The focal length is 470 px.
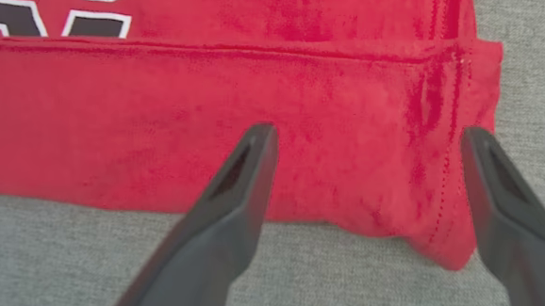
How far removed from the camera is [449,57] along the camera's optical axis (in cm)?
15.9

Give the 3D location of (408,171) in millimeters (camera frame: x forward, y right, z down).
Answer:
(160, 48, 7)

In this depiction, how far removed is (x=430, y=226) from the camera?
0.506 ft

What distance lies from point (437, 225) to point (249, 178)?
0.090 metres

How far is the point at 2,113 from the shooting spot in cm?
20.0

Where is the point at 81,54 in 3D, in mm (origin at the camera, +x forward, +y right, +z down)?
(196, -76, -40)

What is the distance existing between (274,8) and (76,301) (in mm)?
135

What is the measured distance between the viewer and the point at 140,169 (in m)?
0.187

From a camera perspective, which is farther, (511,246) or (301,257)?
(301,257)

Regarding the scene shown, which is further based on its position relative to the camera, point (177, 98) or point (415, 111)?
point (177, 98)

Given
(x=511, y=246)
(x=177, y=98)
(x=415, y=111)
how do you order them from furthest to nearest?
(x=177, y=98) > (x=415, y=111) > (x=511, y=246)

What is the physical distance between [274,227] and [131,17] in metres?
0.106

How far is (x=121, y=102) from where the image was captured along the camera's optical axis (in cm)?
18.8

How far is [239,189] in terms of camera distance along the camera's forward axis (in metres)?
0.087

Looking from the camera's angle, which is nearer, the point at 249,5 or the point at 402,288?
the point at 402,288

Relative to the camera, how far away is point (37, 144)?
196 mm

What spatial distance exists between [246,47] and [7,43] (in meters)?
0.101

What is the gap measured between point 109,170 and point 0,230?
0.050m

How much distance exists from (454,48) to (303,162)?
0.070 meters

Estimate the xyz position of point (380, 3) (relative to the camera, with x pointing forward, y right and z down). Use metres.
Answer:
(0.178, 0.043, -0.061)

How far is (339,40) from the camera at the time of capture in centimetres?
17.7

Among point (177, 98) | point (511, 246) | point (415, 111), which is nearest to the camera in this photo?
point (511, 246)

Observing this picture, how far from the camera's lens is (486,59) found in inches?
6.16
